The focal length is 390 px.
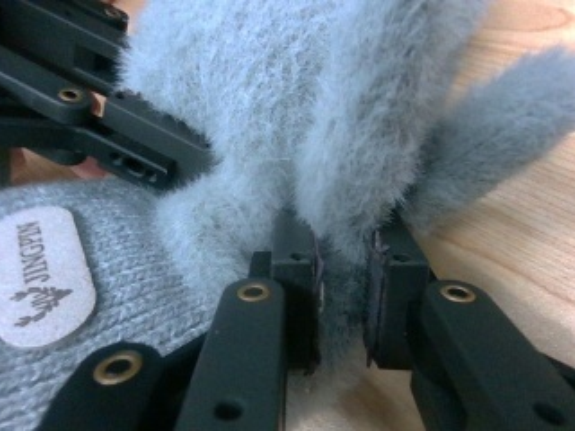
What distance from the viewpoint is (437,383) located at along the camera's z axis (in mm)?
64

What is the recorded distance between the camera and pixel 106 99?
10.1 cm

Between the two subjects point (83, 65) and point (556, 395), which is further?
point (83, 65)

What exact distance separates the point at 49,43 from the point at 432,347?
141 millimetres

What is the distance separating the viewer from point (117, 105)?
0.334 feet

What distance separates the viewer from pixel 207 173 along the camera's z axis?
0.094m

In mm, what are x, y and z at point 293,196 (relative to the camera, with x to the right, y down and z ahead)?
(2, -4, 91)

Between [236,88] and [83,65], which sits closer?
[236,88]

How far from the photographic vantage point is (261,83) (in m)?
0.085

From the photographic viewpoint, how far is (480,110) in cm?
7.8

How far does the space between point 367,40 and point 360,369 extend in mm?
70

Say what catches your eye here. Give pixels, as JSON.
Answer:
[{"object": "pale oval label", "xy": [38, 277]}]

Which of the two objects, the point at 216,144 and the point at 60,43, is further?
the point at 60,43

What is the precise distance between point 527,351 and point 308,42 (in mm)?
69

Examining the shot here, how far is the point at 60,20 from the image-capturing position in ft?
0.397

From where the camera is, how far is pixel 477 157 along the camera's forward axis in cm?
8.0

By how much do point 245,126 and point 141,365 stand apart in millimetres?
61

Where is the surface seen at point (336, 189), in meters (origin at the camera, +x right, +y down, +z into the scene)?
(0.010, -0.005, 0.082)
